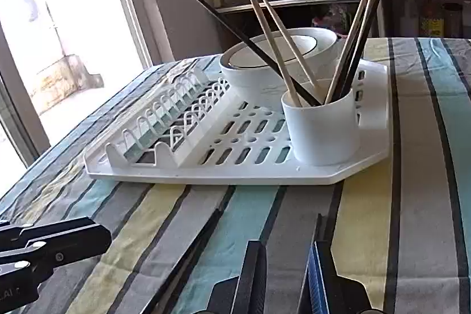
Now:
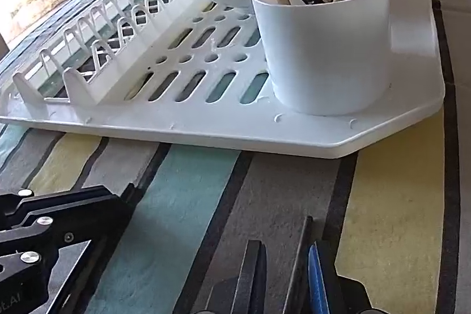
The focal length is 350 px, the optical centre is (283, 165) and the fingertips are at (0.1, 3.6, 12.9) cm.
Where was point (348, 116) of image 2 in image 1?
[336, 164]
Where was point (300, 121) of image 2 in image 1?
[310, 169]
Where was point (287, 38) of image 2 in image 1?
[302, 126]
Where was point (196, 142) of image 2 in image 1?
[250, 183]
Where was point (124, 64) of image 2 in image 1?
[192, 142]
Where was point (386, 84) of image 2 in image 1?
[357, 146]
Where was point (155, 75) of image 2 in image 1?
[215, 150]
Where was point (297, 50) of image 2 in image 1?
[307, 132]
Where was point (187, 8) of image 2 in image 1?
[227, 106]
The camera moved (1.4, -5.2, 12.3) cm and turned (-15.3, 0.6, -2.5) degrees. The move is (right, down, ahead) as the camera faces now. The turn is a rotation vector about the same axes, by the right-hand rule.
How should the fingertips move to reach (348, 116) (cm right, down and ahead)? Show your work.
In image 1: (336, 164)
Lens distortion: small
Without the rotation = (336, 164) rotated by (15.3, -0.6, 2.5) degrees = (336, 71)
Disparity in y = 71 - 116 = -45 px
Pixels from centre = 71 - 165 = -94 px
Depth = (focal length × move down - pixels from centre × move ahead) / disparity = (350 × (-5.2) - (-94) × 12.3) / (-45) = (-1820 - (-1156.2)) / (-45) = -663.8 / (-45) = 14.8 cm
Right of the camera = (x - centre x) × depth / focal length = (348 - 283) × 14.8 / 350 = 2.7 cm
Down from the camera = (y - centre y) × depth / focal length = (116 - 165) × 14.8 / 350 = -2.1 cm
Offset = (right, down, depth) - fingertips = (2.7, -2.1, 14.8) - (0.1, 3.6, 12.9) = (2.6, -5.7, 1.9) cm
Is that point where the fingertips would close? no
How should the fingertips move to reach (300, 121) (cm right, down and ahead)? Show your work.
In image 1: (310, 169)
Lens distortion: small
Without the rotation = (310, 169) rotated by (15.3, -0.6, 2.5) degrees = (309, 75)
Disparity in y = 75 - 121 = -46 px
Pixels from centre = 75 - 165 = -90 px
Depth = (focal length × move down - pixels from centre × move ahead) / disparity = (350 × (-5.2) - (-90) × 12.3) / (-46) = (-1820 - (-1107)) / (-46) = -713 / (-46) = 15.5 cm
Right of the camera = (x - centre x) × depth / focal length = (300 - 283) × 15.5 / 350 = 0.8 cm
Down from the camera = (y - centre y) × depth / focal length = (121 - 165) × 15.5 / 350 = -1.9 cm
Offset = (right, down, depth) - fingertips = (0.8, -1.9, 15.5) - (0.1, 3.6, 12.9) = (0.7, -5.5, 2.6) cm
Is that point where the fingertips would close? no
